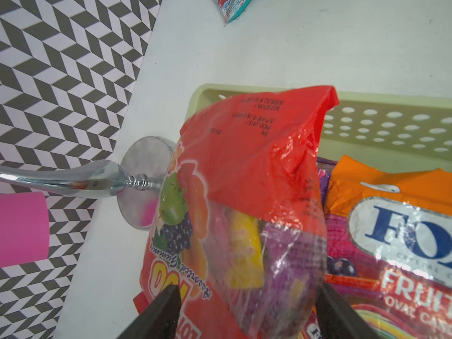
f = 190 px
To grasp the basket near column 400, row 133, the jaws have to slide right.
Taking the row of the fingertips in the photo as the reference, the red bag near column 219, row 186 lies above it.
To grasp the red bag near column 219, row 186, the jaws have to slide left.
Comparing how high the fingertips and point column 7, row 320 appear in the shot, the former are higher.
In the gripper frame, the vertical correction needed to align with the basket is 5.2 centimeters up.
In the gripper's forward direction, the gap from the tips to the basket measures 9.2 centimeters.
